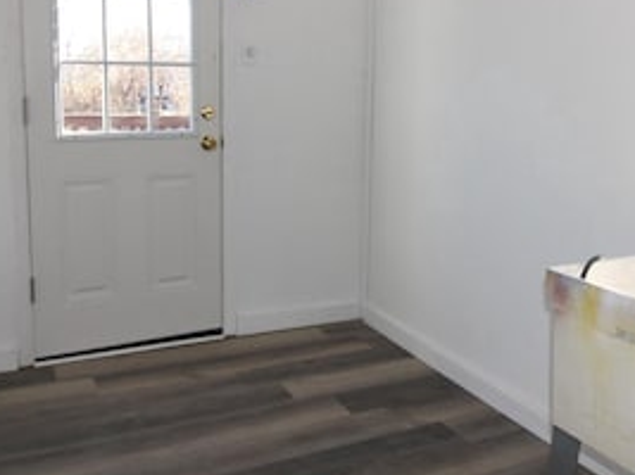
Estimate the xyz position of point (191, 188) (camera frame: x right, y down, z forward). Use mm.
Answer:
(-597, -244, 3550)

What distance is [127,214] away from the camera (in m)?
3.46

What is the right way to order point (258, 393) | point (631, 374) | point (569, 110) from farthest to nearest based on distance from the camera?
point (258, 393) → point (569, 110) → point (631, 374)

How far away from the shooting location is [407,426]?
9.37 feet

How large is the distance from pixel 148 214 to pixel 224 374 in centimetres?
82

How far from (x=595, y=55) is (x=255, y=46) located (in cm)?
171

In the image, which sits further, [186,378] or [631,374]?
[186,378]

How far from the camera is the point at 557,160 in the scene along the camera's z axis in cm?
257

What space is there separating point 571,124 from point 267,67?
5.31 ft

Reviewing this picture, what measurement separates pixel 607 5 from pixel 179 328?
8.02 ft

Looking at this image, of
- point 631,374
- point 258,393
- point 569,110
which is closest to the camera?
point 631,374

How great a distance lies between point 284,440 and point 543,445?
37.4 inches

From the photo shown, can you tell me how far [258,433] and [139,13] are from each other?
1885mm

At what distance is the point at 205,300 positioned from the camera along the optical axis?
3693 millimetres

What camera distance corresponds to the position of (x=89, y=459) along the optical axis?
8.66 feet

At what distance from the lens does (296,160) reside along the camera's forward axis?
3.72 meters

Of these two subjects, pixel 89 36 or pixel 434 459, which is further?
pixel 89 36

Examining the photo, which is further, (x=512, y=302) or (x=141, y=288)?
(x=141, y=288)

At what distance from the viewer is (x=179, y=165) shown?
138 inches

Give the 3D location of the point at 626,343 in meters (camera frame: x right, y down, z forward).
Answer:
(0.67, 0.23, 1.57)

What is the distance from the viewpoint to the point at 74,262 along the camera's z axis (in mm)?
3403

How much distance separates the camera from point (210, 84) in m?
3.46

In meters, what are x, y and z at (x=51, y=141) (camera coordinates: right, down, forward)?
(-1.15, -0.43, 3.24)
